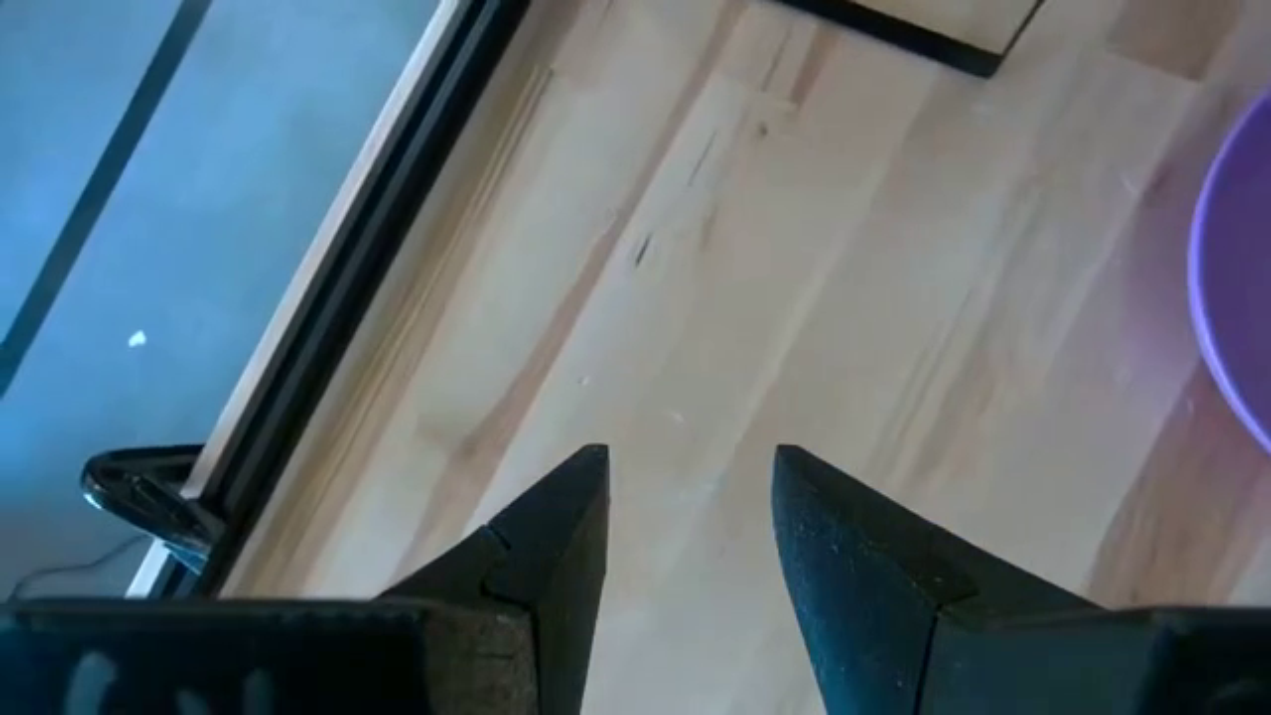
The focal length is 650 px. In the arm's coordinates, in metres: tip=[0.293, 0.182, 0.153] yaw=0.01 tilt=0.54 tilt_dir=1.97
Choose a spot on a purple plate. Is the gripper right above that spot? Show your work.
Purple plate: pixel (1228, 257)
Where the gripper would land: (753, 465)
Gap right in the picture: about 0.174 m
Gap up in the picture: about 0.074 m
Picture right, in the arm's axes = (cos(yaw), sin(yaw)) = (cos(0.01), sin(0.01)) = (1.000, 0.010)
Picture up, in the arm's axes = (-sin(yaw), cos(yaw)) = (-0.010, 1.000)
Move = gap right * picture right + gap up * picture up = 0.174 * (1.000, 0.010) + 0.074 * (-0.010, 1.000) = (0.173, 0.076) m
Goal = tip + move = (0.293, 0.182) + (0.173, 0.076) = (0.466, 0.258) m
Distance to move = sqrt(0.173^2 + 0.076^2) = 0.189 m
Lined up (within 0.02 m)? 0.189 >= 0.02, so no
